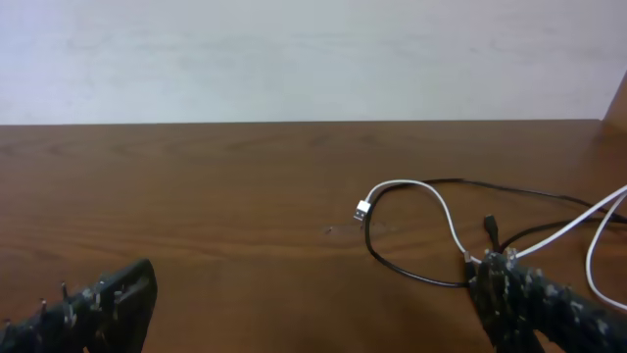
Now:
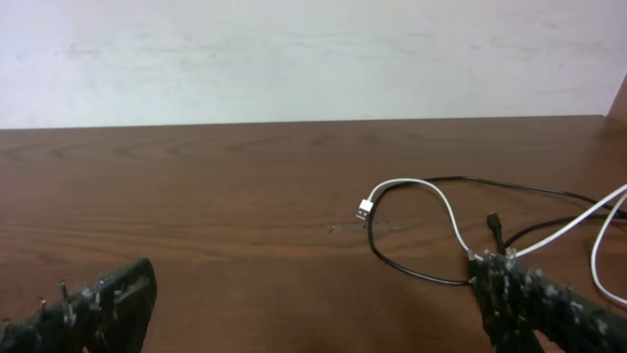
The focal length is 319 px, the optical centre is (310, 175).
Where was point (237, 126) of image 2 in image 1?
[235, 125]
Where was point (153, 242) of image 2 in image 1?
[150, 241]
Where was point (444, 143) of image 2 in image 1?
[442, 145]
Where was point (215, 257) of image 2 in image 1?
[212, 256]
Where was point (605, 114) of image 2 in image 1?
[602, 118]
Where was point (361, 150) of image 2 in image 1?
[359, 151]
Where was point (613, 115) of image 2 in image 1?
[610, 119]
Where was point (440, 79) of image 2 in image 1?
[438, 82]
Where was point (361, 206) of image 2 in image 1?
[359, 207]
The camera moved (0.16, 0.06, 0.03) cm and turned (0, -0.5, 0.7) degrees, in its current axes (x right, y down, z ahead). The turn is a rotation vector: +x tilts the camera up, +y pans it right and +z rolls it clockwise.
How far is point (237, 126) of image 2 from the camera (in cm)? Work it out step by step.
Same point in image 1: (235, 125)
Lens distortion: small
With the camera's turn undone = (235, 125) rotated by (0, 0.5, -0.7) degrees = (237, 126)
Parallax in x = 237 - 237 = 0 px, too small to triangulate
Depth: about 60.8 cm
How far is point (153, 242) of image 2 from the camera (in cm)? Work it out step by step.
Same point in image 1: (150, 241)
Lens distortion: small
With the camera's turn undone = (150, 241) rotated by (0, 0.5, -0.7) degrees = (154, 243)
Parallax in x = 154 - 153 = 1 px, too small to triangulate
Depth: about 34.8 cm
